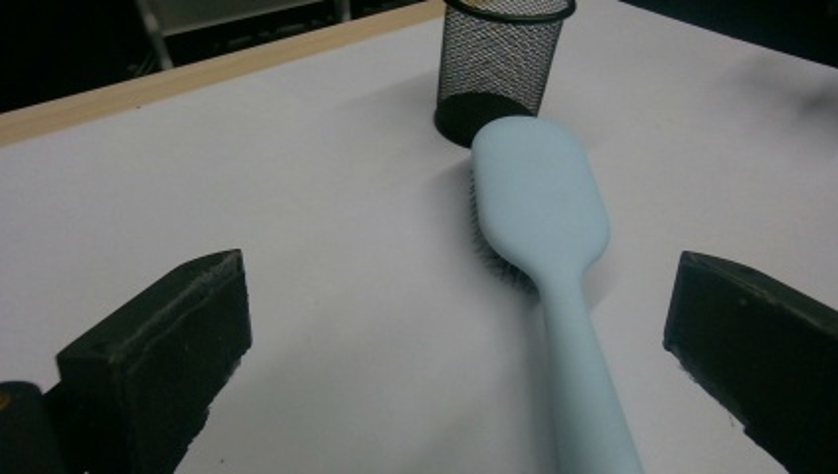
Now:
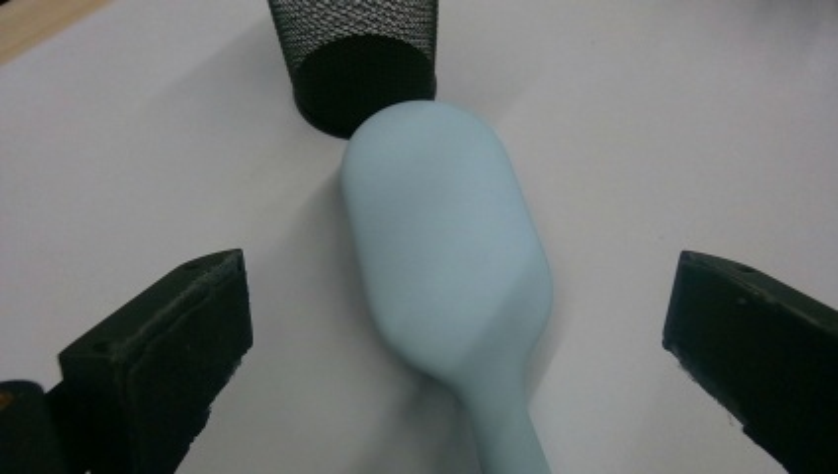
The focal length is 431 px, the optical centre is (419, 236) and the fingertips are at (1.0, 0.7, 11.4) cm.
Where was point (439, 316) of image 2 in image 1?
[528, 226]
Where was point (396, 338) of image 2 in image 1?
[495, 233]
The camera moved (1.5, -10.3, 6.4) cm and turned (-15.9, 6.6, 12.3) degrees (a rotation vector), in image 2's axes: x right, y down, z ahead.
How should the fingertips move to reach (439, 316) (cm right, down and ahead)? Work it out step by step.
In image 1: (528, 226)
Lens distortion: small
Without the rotation = (528, 226) rotated by (15.9, -6.6, -12.3) degrees = (463, 86)
Shift in y = 86 − 316 = -230 px
Pixels from centre = 86 − 236 = -150 px
Depth = (focal length × move down − pixels from centre × move ahead) / shift = (431 × (-10.3) − (-150) × 6.4) / (-230) = (-4439.3 − (-960)) / (-230) = -3479.3 / (-230) = 15.1 cm
Right of the camera = (x − centre x) × depth / focal length = (439 − 419) × 15.1 / 431 = 0.7 cm
Down from the camera = (y − centre y) × depth / focal length = (316 − 236) × 15.1 / 431 = 2.8 cm
Offset = (right, down, depth) − fingertips = (0.7, 2.8, 15.1) − (1.0, 0.7, 11.4) = (-0.3, 2.1, 3.7) cm
Between the fingers? no
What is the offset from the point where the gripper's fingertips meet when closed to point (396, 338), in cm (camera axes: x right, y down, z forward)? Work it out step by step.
In image 1: (495, 233)
Lens distortion: small
Without the rotation = (495, 233) rotated by (15.9, -6.6, -12.3) degrees = (431, 100)
Shift in y = 100 − 338 = -238 px
Pixels from centre = 100 − 236 = -136 px
Depth = (focal length × move down − pixels from centre × move ahead) / shift = (431 × (-10.3) − (-136) × 6.4) / (-238) = (-4439.3 − (-870.4)) / (-238) = -3568.9 / (-238) = 15.0 cm
Right of the camera = (x − centre x) × depth / focal length = (396 − 419) × 15.0 / 431 = -0.8 cm
Down from the camera = (y − centre y) × depth / focal length = (338 − 236) × 15.0 / 431 = 3.5 cm
Offset = (right, down, depth) − fingertips = (-0.8, 3.5, 15.0) − (1.0, 0.7, 11.4) = (-1.8, 2.8, 3.6) cm
Between the fingers? no
